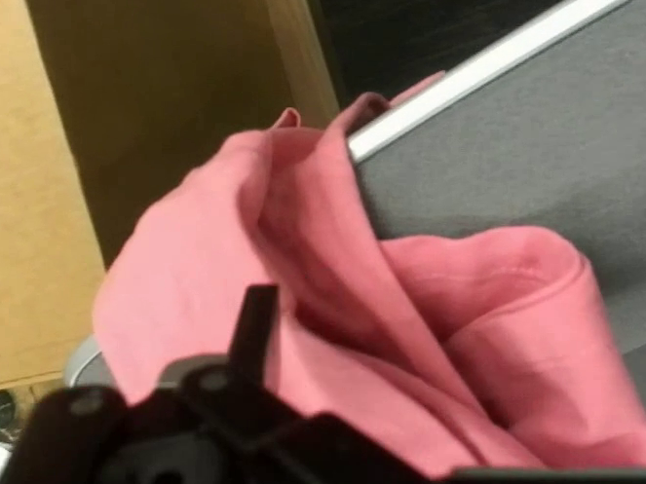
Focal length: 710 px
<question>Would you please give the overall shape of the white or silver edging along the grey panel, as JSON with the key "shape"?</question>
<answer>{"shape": "long straight strip"}</answer>
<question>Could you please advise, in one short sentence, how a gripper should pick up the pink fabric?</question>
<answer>Gently pinch a raised fold of the fabric and lift it slowly so it doesn't snag on the panel's edge.</answer>
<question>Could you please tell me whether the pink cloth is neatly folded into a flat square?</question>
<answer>No, the pink cloth is loosely draped and bunched up.</answer>
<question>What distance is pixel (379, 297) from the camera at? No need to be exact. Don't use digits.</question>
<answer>Twenty centimetres</answer>
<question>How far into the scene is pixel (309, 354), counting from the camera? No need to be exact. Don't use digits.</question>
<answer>Seventeen centimetres</answer>
